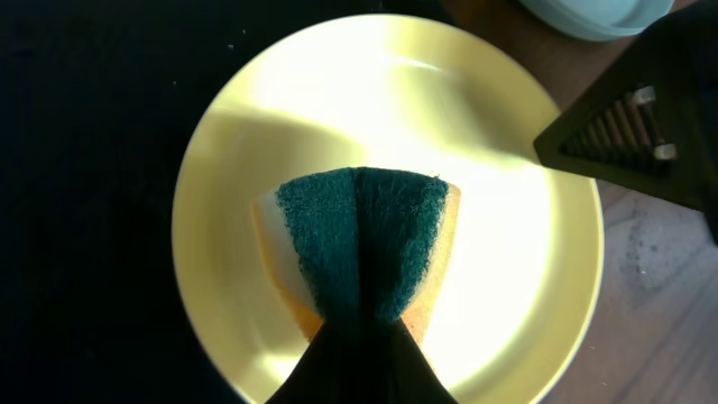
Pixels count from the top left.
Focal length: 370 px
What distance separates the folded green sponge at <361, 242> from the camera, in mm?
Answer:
86 mm, roughly.
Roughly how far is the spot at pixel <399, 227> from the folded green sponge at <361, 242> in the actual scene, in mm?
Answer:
Just about 10 mm.
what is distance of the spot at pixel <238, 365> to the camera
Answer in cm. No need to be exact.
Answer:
14 cm, roughly.
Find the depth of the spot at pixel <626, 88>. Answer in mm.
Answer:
I'd estimate 125 mm.
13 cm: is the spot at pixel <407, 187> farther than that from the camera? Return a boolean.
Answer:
false
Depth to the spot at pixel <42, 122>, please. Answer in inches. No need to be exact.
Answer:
About 6 in.
